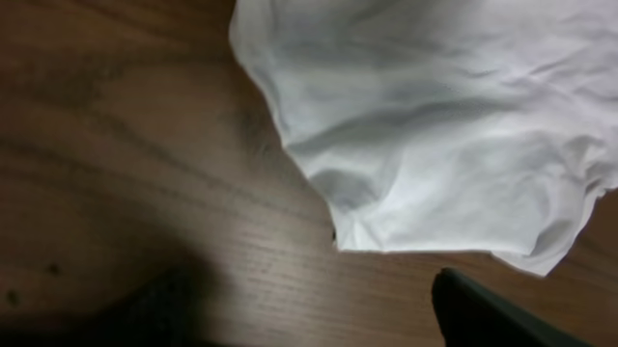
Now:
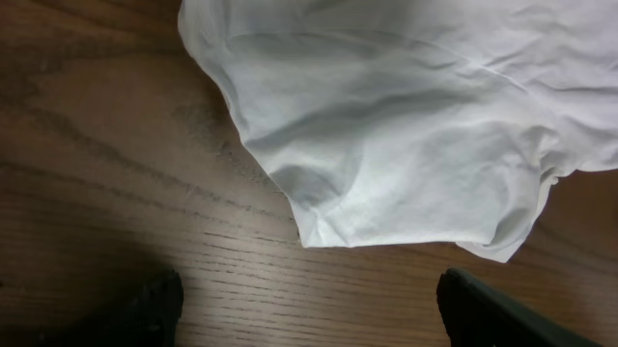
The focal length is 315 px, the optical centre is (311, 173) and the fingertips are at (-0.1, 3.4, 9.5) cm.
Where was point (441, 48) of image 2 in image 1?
[483, 56]
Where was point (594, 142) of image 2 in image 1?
out of view
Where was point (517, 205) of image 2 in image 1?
[559, 217]
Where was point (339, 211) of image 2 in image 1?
[376, 216]
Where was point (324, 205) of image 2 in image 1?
[362, 210]
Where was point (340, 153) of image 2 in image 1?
[379, 159]
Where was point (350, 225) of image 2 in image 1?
[385, 230]
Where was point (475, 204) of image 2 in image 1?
[514, 214]
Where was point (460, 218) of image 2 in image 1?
[497, 227]
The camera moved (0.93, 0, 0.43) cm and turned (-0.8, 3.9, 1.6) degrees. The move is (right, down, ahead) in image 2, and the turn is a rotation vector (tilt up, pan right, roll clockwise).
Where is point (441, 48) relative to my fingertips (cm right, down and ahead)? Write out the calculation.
Match in image 1: (483, 56)
Lens distortion: small
Without the rotation = (483, 56) rotated by (0.8, -3.9, -1.6) degrees = (454, 51)
Disparity in x = 454 − 441 = 13 px
Pixels from centre = 454 − 311 = 143 px
Depth = (focal length × move right − pixels from centre × move ahead) ÷ disparity = (315 × 0.93 − 143 × 0.43) ÷ 13 = (292.95 − 61.49) ÷ 13 = 231.46 ÷ 13 = 17.8 cm
Right of the camera = (x − centre x) × depth ÷ focal length = (441 − 311) × 17.8 ÷ 315 = 7.3 cm
Down from the camera = (y − centre y) × depth ÷ focal length = (48 − 173) × 17.8 ÷ 315 = -7.1 cm
Offset = (right, down, depth) − fingertips = (7.3, -7.1, 17.8) − (-0.1, 3.4, 9.5) = (7.4, -10.5, 8.3) cm
Between the fingers? no
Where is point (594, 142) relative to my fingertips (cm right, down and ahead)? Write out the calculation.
Match in image 1: out of view, so can't triangulate
Estimated depth ≈ 19.4 cm
Right of the camera ≈ 17.7 cm
Down from the camera ≈ -2.0 cm
Offset = (right, down, depth) − fingertips = (17.7, -2.0, 19.4) − (-0.1, 3.4, 9.5) = (17.8, -5.4, 9.9) cm
Between the fingers? no
